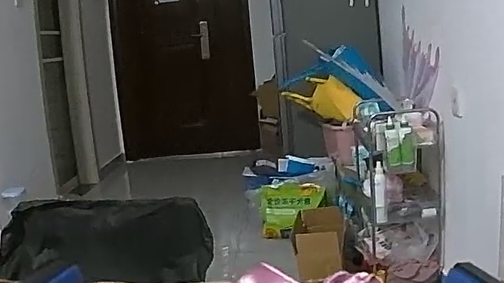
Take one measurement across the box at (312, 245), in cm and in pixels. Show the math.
Physical size ≈ 18.0 cm
Opposite edges: (294, 248), (344, 240)
Size in the image = √((344 - 294)² + (248 - 240)²) = 51 px
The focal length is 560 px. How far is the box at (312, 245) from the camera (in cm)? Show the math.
Depth = focal length · physical size / size in the image = 560 · 18.0 / 51 = 197.6 cm
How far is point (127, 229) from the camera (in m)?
1.118
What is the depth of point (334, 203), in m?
2.490
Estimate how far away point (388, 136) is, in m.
1.755
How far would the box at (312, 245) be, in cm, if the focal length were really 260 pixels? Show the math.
Depth = focal length · physical size / size in the image = 260 · 18.0 / 51 = 91.8 cm
